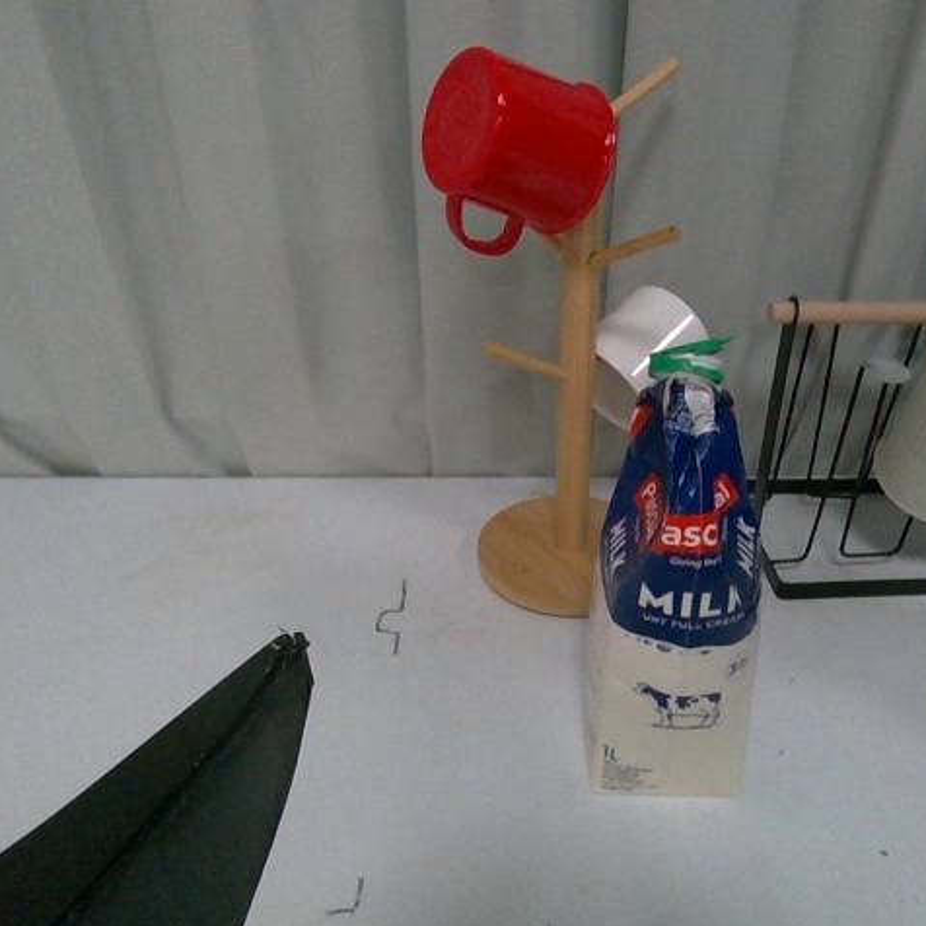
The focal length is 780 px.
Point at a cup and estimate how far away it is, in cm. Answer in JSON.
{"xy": [518, 141], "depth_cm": 33.8}
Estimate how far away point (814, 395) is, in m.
0.557
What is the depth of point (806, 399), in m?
0.560
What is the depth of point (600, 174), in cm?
36.6
